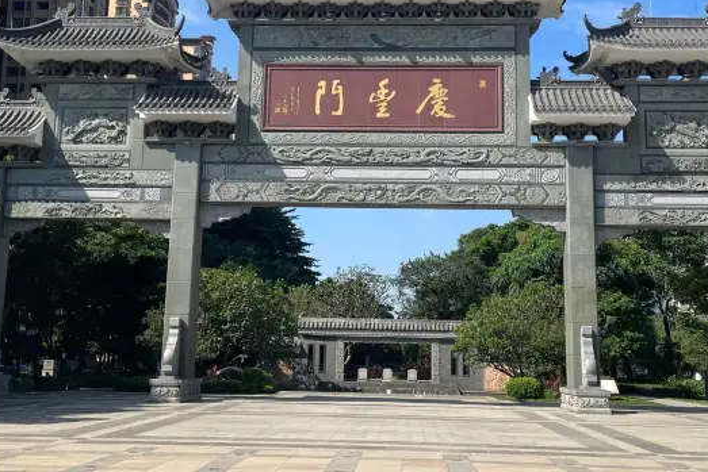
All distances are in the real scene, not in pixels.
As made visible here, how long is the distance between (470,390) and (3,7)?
51584 mm

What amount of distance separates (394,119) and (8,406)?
1138cm

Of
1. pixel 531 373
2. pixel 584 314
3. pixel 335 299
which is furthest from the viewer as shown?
pixel 335 299

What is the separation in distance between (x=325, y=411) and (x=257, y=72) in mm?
8933

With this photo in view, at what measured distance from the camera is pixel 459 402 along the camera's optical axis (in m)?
25.5

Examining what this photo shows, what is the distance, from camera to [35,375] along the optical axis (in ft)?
91.6

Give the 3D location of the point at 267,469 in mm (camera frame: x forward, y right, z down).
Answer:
(9619, -971, 2619)

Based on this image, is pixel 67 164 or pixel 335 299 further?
pixel 335 299

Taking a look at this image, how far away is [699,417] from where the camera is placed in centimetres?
2042

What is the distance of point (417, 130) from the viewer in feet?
70.8

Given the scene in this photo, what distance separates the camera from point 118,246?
29325mm

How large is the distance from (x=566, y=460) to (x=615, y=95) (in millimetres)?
12636

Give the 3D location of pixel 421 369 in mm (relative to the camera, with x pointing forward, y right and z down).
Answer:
(45487, 3608, 7116)

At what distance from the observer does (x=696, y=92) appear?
70.8ft

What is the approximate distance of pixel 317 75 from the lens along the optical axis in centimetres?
2212

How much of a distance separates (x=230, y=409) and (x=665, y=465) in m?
11.2

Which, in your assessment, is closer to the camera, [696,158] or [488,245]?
[696,158]

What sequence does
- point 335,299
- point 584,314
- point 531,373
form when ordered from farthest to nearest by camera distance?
point 335,299 > point 531,373 > point 584,314

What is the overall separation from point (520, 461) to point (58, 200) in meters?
15.4

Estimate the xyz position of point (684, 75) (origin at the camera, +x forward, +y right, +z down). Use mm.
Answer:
(21723, 8548, -4174)

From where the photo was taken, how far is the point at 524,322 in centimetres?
2827

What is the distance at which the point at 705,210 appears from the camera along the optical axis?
827 inches

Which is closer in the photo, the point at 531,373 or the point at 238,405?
the point at 238,405
